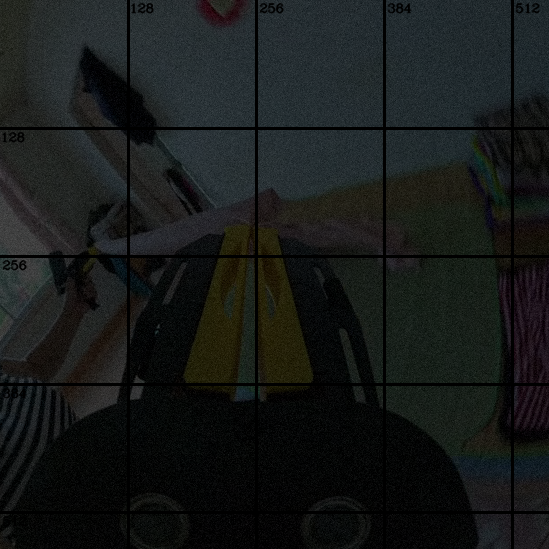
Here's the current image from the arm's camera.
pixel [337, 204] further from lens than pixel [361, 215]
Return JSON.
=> {"value": true}
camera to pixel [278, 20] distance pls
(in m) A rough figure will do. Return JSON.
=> {"value_m": 0.7}
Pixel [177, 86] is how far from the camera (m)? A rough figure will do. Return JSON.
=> {"value_m": 1.2}
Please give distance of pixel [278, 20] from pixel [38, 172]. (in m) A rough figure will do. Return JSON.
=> {"value_m": 3.8}
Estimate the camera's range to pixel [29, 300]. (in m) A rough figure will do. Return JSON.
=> {"value_m": 2.5}
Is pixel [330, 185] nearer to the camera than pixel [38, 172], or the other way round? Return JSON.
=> {"value": "pixel [330, 185]"}
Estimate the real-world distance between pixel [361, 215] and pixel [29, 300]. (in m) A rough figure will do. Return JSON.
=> {"value_m": 4.2}
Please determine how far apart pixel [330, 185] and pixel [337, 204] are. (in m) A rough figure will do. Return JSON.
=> {"value_m": 0.2}
